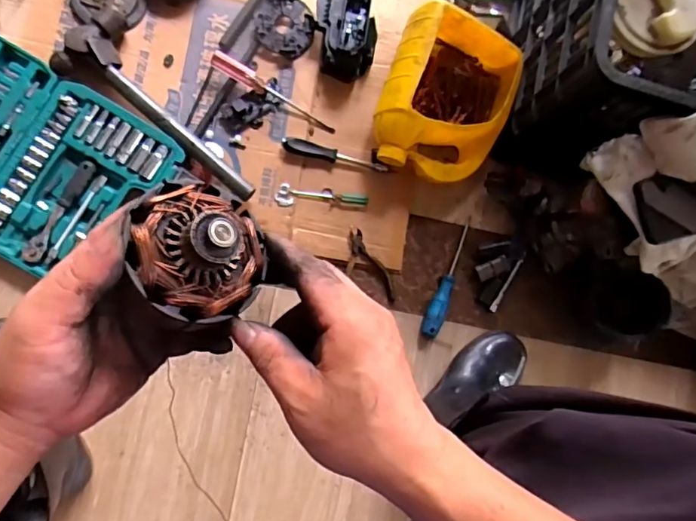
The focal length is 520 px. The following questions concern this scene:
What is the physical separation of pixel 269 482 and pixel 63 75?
63.1cm

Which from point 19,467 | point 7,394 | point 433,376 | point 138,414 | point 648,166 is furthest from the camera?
point 433,376

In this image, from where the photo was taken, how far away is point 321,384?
25.3 centimetres

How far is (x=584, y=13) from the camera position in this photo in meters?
0.641

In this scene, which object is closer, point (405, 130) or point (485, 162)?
point (405, 130)

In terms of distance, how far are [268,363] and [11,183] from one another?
0.597 meters

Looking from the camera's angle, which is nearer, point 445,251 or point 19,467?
point 19,467

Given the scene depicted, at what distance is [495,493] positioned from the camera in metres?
0.259

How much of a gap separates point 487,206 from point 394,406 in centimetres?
63.0

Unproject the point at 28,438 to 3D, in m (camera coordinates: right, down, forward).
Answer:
(-0.164, 0.091, 0.259)

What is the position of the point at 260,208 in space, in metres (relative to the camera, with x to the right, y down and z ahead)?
(-0.125, -0.074, 0.738)

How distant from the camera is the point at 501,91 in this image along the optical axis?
0.790 m

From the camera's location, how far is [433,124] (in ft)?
2.303

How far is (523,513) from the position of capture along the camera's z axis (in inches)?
10.09

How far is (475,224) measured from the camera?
0.825m

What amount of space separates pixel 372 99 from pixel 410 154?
0.398 ft

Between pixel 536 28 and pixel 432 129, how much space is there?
8.73 inches

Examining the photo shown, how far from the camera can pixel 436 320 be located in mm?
760

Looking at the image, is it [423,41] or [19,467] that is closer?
[19,467]

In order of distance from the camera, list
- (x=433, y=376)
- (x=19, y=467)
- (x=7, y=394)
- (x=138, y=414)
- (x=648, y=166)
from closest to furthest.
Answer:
(x=7, y=394) < (x=19, y=467) < (x=648, y=166) < (x=138, y=414) < (x=433, y=376)

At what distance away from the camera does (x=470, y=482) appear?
25.8 centimetres

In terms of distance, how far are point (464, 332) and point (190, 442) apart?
1.402ft

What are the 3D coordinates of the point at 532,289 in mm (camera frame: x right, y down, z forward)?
(277, 44, 795)
